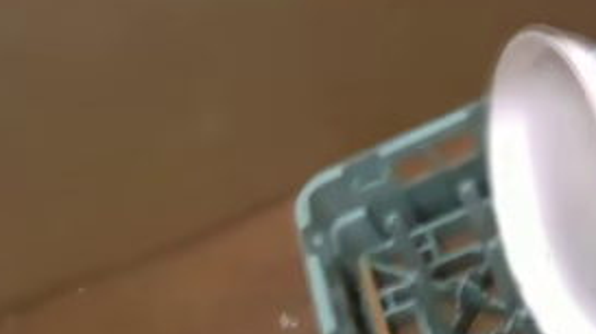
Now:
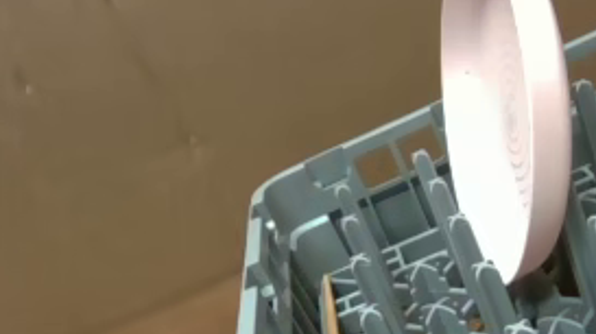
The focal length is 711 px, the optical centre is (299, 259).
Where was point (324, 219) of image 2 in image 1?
[361, 212]
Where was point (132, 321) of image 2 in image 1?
[154, 263]
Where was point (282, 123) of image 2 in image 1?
[300, 87]
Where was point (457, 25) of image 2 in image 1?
[514, 74]
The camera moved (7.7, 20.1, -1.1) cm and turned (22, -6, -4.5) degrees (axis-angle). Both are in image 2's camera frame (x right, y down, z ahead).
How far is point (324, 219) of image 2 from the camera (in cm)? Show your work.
Same point in image 1: (361, 212)
Lens distortion: small
With the camera's turn undone = (361, 212) rotated by (-22, 6, 4.5) degrees = (436, 503)
Disparity in y = 503 - 219 = 284 px
Pixels from centre = 503 - 259 = 244 px
Depth = (focal length * move down - pixels from centre * move ahead) / disparity = (711 * 20.1 - 244 * (-1.1)) / 284 = (14291.1 - (-268.4)) / 284 = 14559.5 / 284 = 51.3 cm
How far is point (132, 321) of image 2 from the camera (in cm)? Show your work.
Same point in image 1: (154, 263)
Lens distortion: small
With the camera's turn undone = (154, 263) rotated by (-22, 6, 4.5) degrees = (212, 539)
Disparity in y = 539 - 321 = 218 px
Pixels from centre = 539 - 259 = 280 px
Depth = (focal length * move down - pixels from centre * move ahead) / disparity = (711 * 20.1 - 280 * (-1.1)) / 218 = (14291.1 - (-308)) / 218 = 14599.1 / 218 = 67.0 cm
